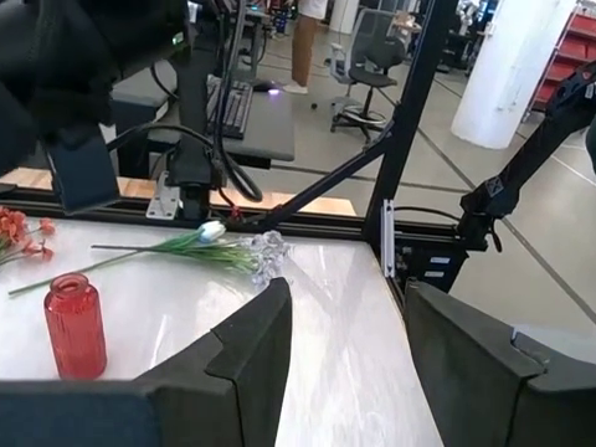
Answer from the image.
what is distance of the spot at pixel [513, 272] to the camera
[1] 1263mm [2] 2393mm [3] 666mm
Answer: [2]
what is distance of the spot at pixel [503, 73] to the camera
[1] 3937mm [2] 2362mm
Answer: [1]
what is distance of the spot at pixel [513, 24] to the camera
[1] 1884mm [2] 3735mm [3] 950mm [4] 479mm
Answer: [2]
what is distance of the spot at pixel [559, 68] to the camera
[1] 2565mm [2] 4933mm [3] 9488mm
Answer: [2]
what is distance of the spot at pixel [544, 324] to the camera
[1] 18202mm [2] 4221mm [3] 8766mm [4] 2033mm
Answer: [4]
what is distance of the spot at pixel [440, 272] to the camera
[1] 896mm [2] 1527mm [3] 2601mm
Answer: [1]
